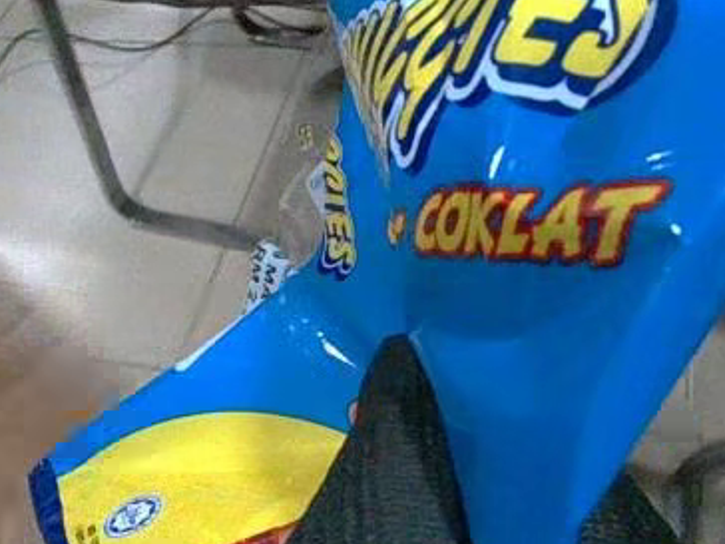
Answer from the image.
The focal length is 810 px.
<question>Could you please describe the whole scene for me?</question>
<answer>A shiny packet with bold printed lettering, including the word "COKLAT", fills much of the view, with a dark, ribbed pointed object in front of it at the bottom. Behind it are pale floor tiles, a bent metal bar and some thin cables.</answer>
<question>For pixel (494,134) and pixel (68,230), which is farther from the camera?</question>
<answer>Looks like pixel (68,230).</answer>
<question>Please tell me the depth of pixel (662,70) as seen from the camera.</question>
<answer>The camera is 62 millimeters from pixel (662,70).</answer>
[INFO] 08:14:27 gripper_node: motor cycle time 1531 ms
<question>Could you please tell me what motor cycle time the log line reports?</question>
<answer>The log line reports a motor cycle time of 1531 ms.</answer>
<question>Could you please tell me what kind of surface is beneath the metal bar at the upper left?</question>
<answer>The metal bar is above a tiled floor.</answer>
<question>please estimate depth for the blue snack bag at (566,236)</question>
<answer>64 millimeters.</answer>
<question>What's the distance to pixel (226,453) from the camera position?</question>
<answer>121 millimeters from the camera.</answer>
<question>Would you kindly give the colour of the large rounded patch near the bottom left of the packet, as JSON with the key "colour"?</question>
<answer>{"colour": "yellow"}</answer>
